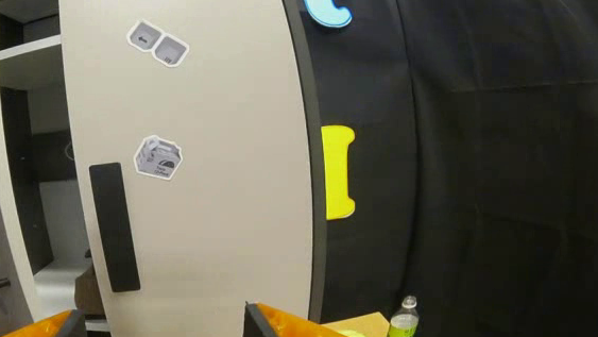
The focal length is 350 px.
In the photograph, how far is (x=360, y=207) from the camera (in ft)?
3.643

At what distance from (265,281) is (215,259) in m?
0.074

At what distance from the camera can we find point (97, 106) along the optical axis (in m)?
0.287

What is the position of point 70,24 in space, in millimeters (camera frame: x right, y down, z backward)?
(-219, -174, -263)

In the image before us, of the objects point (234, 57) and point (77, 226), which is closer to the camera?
point (234, 57)

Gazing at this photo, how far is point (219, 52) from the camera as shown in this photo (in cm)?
34.0

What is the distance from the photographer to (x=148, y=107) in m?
0.312

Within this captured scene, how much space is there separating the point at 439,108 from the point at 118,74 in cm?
99.9

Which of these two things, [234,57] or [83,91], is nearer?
[83,91]

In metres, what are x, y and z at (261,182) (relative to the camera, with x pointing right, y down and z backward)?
(-0.041, 0.017, -0.375)

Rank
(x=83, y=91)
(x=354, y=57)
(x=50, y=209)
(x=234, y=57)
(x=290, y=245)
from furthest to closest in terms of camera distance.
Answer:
1. (x=354, y=57)
2. (x=50, y=209)
3. (x=290, y=245)
4. (x=234, y=57)
5. (x=83, y=91)

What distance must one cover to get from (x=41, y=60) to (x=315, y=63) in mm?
791

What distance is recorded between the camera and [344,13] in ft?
3.377

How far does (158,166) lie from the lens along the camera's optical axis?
12.71 inches

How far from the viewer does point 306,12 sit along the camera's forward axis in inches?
38.94

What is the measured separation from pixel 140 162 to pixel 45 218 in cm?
50.5

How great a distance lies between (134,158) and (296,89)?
200 millimetres

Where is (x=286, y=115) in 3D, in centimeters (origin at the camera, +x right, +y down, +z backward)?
(-1.3, -6.6, -37.8)

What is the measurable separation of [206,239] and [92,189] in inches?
5.41

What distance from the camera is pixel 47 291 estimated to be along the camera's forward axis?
455 mm

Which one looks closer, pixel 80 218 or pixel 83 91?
pixel 83 91

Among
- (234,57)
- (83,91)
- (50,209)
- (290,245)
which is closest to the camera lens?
(83,91)

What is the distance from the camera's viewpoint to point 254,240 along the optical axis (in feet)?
1.247
